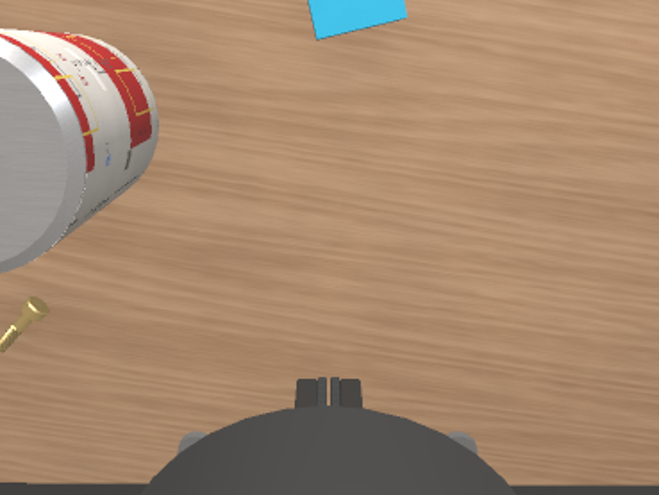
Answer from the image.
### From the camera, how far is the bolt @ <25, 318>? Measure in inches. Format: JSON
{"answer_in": 12.5}

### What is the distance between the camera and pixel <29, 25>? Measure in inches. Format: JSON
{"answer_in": 11.5}

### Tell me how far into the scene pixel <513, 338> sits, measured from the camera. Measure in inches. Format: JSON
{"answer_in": 13.2}

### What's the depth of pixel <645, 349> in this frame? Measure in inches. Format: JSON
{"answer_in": 13.4}

